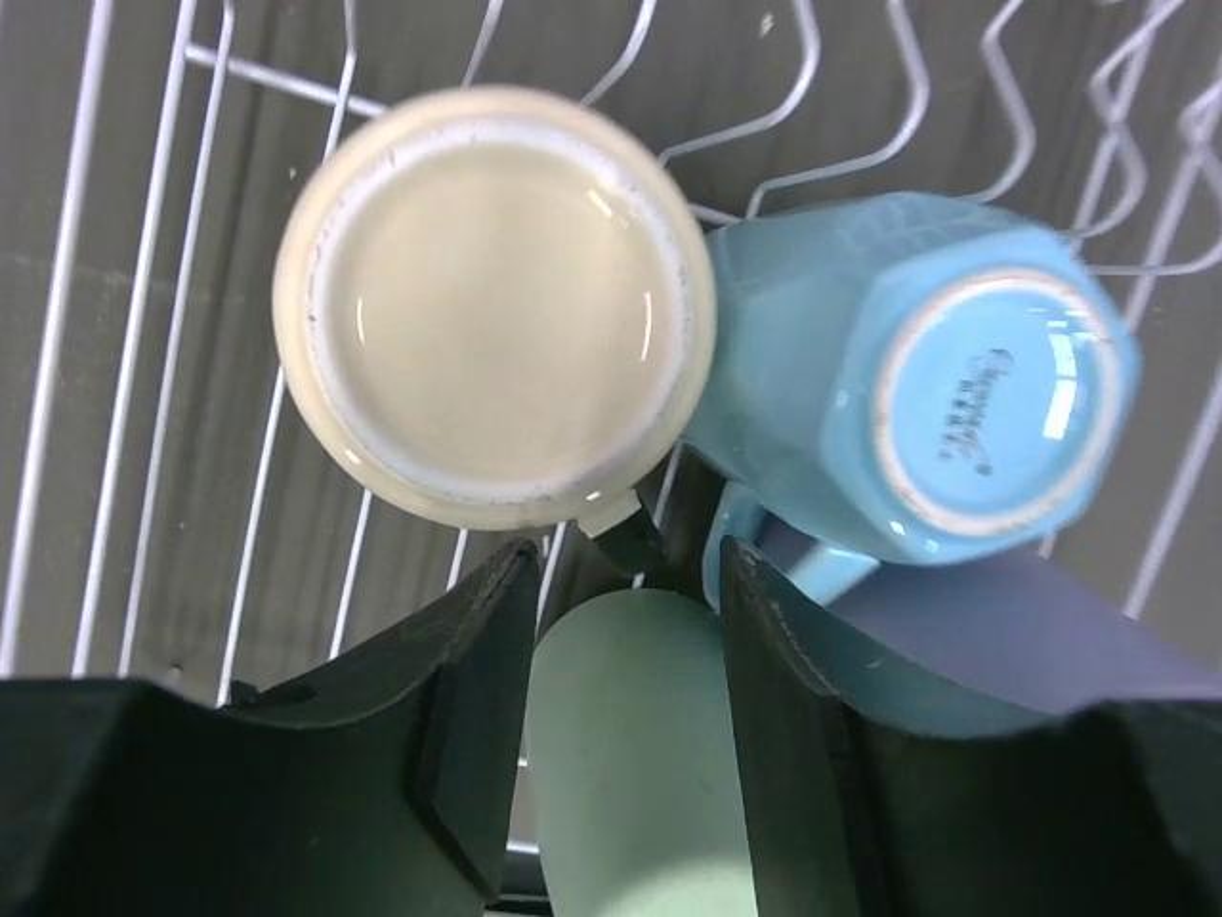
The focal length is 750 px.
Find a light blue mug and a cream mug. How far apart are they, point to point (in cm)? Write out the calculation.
Light blue mug: at (923, 381), depth: about 12.7 cm
Cream mug: at (493, 314), depth: about 13.5 cm
Offset across the image: about 7.6 cm
Depth offset = 13.5 - 12.7 = 0.8 cm
Distance = sqrt(offset across the image^2 + depth offset^2) = sqrt(7.6^2 + 0.8^2) = 7.6 cm
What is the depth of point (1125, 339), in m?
0.13
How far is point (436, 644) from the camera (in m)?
0.09
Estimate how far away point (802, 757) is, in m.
0.08
